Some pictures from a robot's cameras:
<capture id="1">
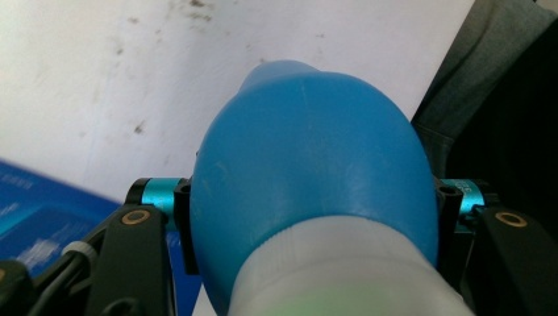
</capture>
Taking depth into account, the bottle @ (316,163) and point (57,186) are 330mm apart.
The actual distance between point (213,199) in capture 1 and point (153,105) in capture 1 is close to 247mm.
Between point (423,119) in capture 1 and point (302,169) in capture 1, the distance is 418mm.
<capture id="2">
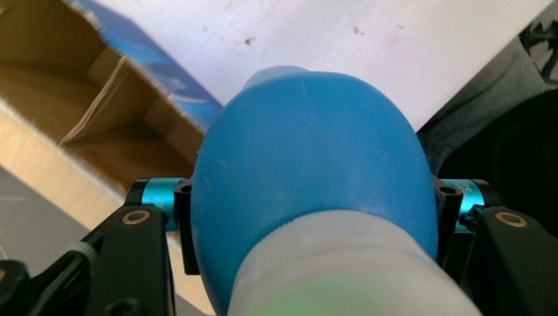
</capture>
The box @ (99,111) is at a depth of 248mm.
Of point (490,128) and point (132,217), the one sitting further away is point (490,128).
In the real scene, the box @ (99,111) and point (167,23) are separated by 182mm, point to point.
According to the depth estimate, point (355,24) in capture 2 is 374mm from the camera.
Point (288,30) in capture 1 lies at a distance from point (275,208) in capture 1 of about 243mm.
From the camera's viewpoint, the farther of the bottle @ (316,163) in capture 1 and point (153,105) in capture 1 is point (153,105) in capture 1.
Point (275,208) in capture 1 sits 65mm from the camera.
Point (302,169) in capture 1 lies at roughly 67mm from the camera.
